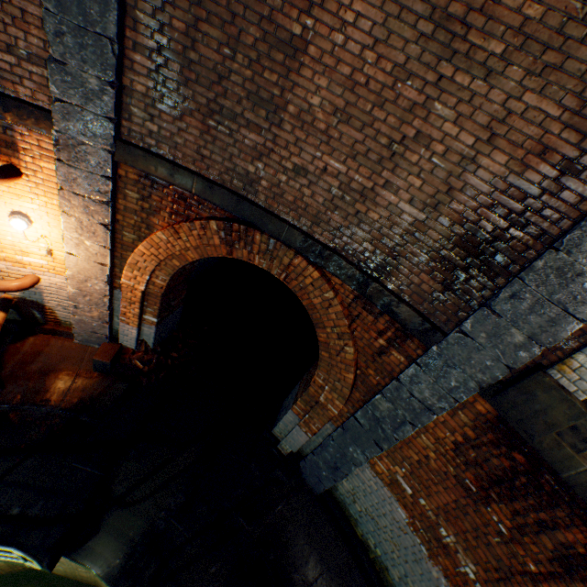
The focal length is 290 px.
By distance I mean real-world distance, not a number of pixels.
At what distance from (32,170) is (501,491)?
7370 mm

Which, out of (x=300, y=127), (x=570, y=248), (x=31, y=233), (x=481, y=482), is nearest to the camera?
(x=570, y=248)

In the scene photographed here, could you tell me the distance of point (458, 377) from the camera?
3.48 metres

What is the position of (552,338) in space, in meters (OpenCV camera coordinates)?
(2.48, 0.43, 2.81)

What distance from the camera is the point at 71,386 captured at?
586cm

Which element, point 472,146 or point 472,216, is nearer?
point 472,146

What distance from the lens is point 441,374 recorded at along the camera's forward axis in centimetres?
360

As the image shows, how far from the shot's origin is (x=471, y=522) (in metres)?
3.88

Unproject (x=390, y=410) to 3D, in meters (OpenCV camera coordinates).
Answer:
(1.39, 1.68, 4.22)

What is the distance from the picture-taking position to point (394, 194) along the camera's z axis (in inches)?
132

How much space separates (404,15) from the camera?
265cm

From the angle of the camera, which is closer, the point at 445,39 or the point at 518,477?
the point at 445,39

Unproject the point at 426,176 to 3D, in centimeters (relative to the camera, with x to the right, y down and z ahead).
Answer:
(143, -125, 313)

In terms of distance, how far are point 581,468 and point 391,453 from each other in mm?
2326

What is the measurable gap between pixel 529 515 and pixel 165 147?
6267 mm

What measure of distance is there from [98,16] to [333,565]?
8.56 m

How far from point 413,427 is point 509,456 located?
1.08 metres

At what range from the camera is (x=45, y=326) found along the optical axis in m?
5.94

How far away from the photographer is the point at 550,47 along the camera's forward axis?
7.76 ft

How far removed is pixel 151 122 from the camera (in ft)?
12.0

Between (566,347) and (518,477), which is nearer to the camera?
(566,347)

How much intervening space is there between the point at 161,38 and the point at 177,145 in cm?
105

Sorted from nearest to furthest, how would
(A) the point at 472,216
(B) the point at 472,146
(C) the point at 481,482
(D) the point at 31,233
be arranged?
(B) the point at 472,146
(A) the point at 472,216
(C) the point at 481,482
(D) the point at 31,233
